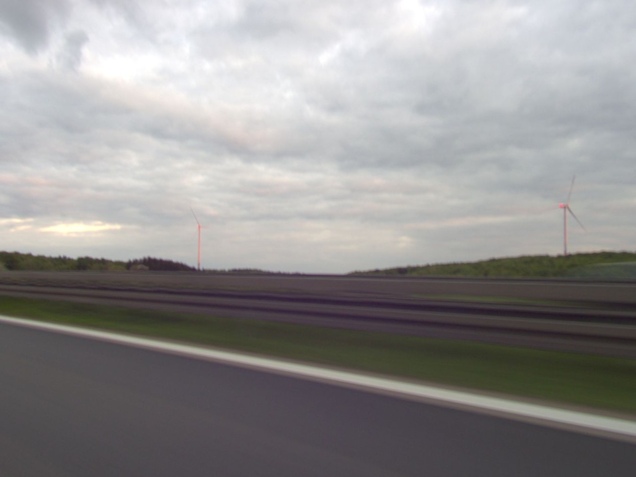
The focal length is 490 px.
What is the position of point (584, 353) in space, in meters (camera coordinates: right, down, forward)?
(2.78, 1.17, 5.29)

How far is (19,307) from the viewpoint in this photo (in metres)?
14.3

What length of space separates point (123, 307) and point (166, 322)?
1090mm

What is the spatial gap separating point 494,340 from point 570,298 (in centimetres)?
92

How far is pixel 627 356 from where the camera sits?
5033mm

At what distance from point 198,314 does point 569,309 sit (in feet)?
20.4

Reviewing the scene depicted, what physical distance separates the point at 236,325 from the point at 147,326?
2166 mm

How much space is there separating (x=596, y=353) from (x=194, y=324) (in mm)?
7167

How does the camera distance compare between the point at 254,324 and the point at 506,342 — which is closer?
the point at 506,342

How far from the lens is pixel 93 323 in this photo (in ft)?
36.0

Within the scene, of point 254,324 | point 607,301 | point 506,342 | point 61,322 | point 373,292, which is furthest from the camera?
point 61,322

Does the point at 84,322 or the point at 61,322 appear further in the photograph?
the point at 61,322

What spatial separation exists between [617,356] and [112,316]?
10489 millimetres

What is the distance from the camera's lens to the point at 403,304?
8.81 metres

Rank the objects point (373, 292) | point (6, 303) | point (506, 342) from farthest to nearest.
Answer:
point (6, 303), point (373, 292), point (506, 342)

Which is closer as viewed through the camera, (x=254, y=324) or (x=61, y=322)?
(x=254, y=324)

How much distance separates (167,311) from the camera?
9.57 meters

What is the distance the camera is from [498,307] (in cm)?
815

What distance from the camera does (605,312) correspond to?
24.0 ft

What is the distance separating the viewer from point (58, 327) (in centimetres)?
1090

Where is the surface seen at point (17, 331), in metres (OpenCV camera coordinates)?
(-6.59, 1.98, 10.27)

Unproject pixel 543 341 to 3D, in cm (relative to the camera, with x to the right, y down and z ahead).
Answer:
(247, 111, 552)

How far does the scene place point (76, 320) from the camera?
1159cm
